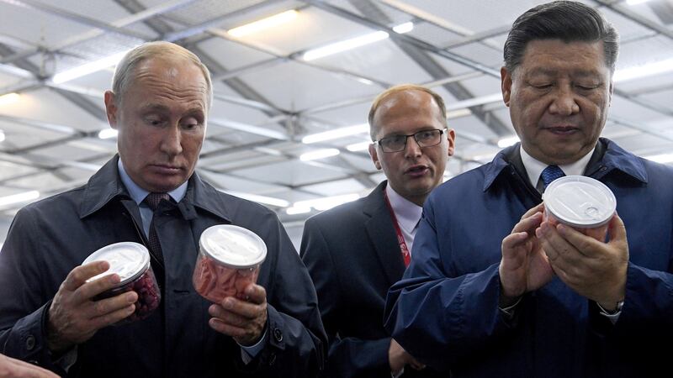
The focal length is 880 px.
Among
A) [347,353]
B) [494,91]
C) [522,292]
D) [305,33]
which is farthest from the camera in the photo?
[494,91]

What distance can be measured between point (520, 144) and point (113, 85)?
3.30 ft

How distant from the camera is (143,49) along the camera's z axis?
2.14 metres

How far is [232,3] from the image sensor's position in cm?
660

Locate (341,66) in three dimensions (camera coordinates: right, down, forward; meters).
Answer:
(0.04, -1.17, 8.38)

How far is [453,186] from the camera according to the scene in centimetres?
191

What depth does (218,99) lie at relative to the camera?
941cm

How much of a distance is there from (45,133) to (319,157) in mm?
3459

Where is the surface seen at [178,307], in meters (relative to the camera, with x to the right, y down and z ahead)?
(-0.35, 0.27, 1.96)

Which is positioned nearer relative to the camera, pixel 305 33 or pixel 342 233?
pixel 342 233

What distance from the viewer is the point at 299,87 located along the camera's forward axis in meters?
9.26

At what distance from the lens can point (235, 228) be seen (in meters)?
1.91

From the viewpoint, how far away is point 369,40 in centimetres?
714

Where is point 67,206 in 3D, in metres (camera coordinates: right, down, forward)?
(-0.62, 0.04, 2.03)

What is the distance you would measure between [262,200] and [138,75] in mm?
11574

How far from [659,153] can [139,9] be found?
6656 mm

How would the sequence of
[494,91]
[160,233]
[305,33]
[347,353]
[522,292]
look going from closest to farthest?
[522,292], [160,233], [347,353], [305,33], [494,91]

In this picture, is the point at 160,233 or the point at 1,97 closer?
the point at 160,233

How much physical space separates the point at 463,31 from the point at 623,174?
18.2ft

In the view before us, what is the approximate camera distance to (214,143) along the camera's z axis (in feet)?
37.2

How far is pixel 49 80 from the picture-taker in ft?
26.0

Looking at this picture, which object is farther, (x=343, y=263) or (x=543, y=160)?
(x=343, y=263)

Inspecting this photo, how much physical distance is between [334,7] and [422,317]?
5233 millimetres
